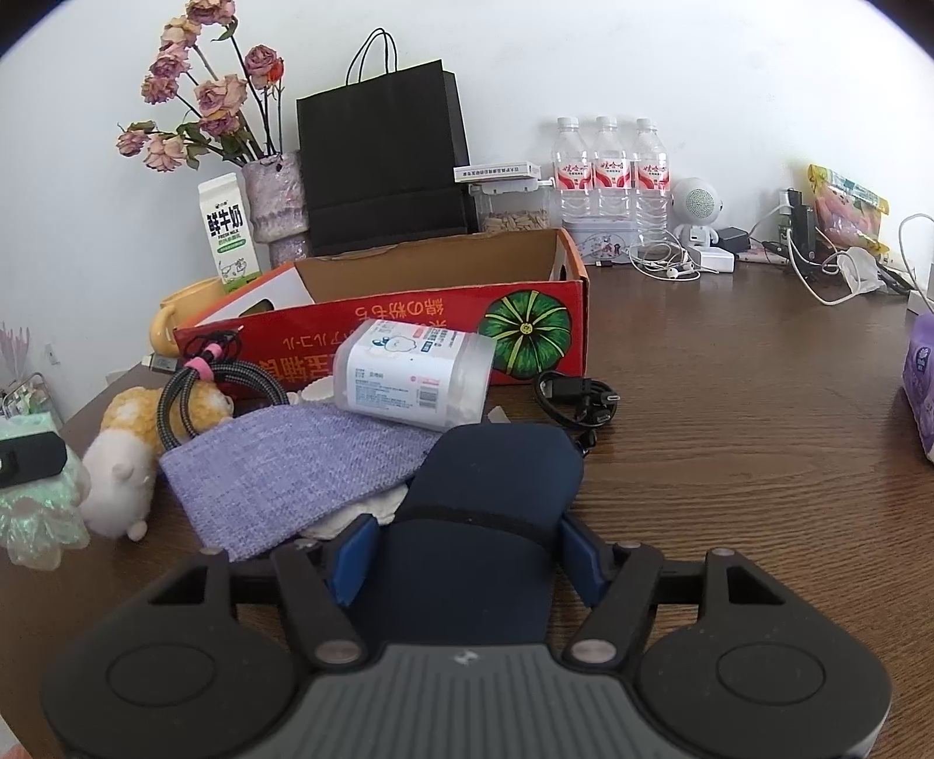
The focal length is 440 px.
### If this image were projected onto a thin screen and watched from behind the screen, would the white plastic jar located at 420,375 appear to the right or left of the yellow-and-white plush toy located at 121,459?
left

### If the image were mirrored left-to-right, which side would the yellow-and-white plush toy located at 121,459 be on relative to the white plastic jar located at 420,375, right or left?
right

